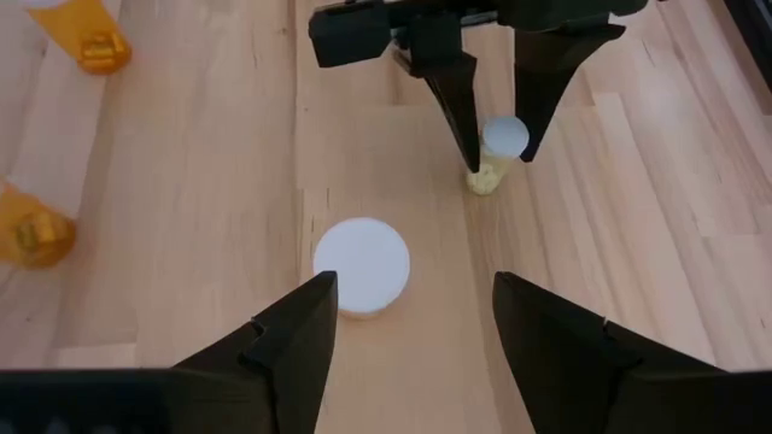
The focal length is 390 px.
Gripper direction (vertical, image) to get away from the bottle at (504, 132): down.
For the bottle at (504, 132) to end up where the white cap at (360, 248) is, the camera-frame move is 78 millimeters left, 62 millimeters down and 37 millimeters back.
